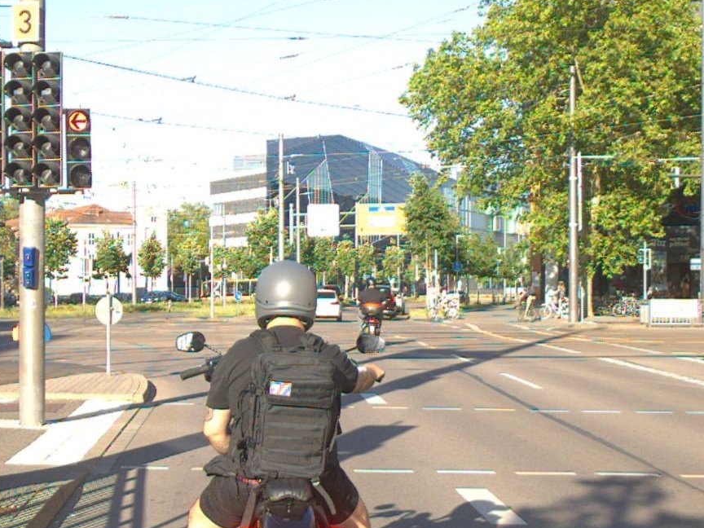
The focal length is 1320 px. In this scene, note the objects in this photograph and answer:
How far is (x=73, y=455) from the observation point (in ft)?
37.9

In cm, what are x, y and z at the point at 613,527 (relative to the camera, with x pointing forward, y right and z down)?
(870, 170, 165)

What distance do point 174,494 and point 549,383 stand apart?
1235 centimetres

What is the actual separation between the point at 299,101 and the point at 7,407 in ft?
51.3

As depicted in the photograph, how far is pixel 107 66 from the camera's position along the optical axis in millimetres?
30142

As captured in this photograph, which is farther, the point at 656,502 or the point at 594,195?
the point at 594,195

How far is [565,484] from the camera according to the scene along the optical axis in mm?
10552

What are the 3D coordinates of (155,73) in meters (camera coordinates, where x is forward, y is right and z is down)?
(30.69, -4.61, -4.24)

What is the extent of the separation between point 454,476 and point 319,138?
2631 cm

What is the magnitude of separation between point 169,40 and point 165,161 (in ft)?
62.3

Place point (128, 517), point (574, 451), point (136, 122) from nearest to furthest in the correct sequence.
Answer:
point (128, 517)
point (574, 451)
point (136, 122)

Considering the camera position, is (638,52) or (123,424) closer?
(123,424)

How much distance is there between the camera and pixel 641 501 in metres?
9.73

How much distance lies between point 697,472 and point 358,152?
32.6 meters

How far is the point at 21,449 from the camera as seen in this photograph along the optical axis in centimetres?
1182

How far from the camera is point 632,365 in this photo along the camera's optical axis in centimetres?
2606

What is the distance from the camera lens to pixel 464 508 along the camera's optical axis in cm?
927

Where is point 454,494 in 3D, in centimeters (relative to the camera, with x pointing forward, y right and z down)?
(986, 76, 164)

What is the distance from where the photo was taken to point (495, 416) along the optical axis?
1612 cm

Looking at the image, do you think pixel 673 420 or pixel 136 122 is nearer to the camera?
pixel 673 420

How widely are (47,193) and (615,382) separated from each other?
11382mm

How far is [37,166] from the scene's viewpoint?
13637mm

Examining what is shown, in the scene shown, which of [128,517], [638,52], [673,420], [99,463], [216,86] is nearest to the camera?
[128,517]
